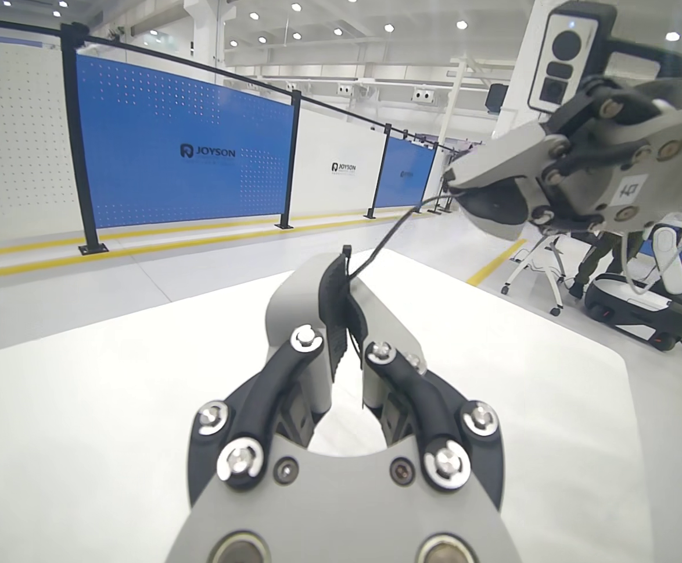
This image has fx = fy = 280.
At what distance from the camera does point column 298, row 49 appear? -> 536.2 cm
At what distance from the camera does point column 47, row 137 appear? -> 133.7 cm
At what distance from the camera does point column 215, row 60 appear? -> 460.0 cm
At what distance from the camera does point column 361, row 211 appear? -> 364.6 cm
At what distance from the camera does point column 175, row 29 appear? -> 483.2 cm
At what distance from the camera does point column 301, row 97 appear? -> 222.5 cm
